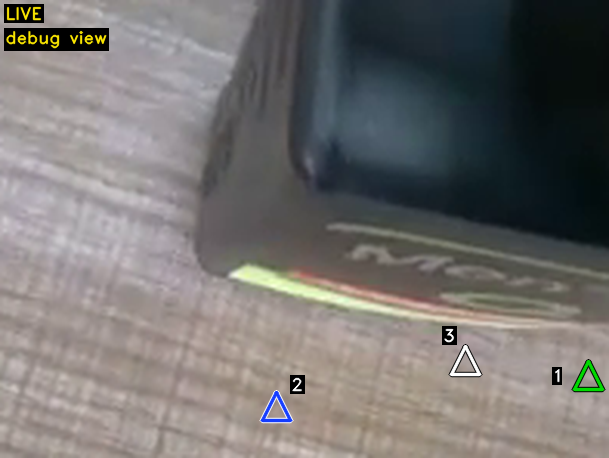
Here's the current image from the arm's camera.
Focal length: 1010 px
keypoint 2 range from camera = 167 millimetres
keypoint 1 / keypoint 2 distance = 56 millimetres
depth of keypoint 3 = 175 millimetres
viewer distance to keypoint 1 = 179 millimetres
